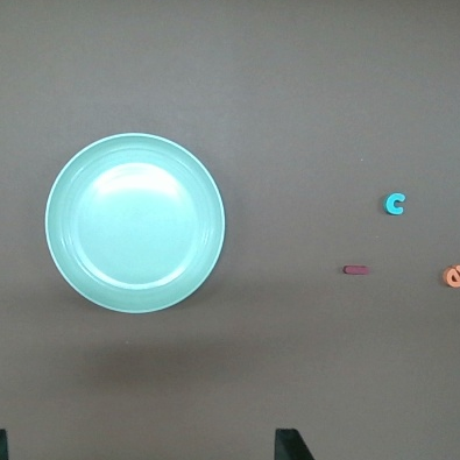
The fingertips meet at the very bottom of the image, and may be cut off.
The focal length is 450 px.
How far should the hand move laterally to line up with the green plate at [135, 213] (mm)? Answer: 31 mm left
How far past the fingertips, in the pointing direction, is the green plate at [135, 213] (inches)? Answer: about 14.2 in
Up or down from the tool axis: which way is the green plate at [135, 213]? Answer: up
